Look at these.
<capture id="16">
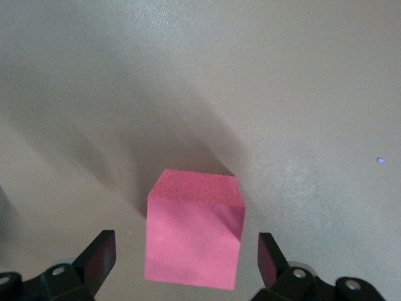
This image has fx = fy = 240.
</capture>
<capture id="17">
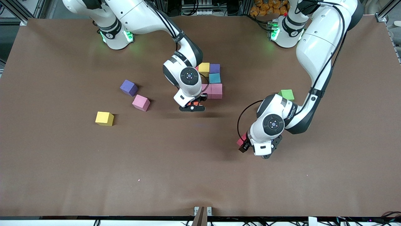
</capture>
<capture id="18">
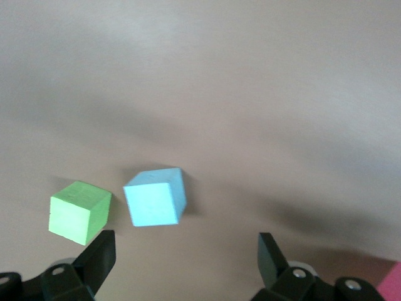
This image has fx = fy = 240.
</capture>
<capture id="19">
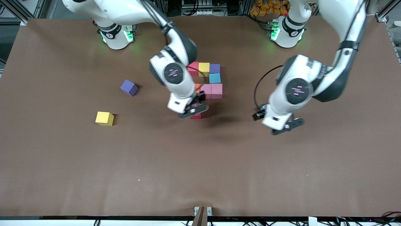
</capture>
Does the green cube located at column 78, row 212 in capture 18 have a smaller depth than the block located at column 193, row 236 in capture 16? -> No
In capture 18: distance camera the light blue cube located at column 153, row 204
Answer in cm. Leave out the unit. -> 31.3
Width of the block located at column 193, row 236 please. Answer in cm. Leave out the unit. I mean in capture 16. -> 5.8
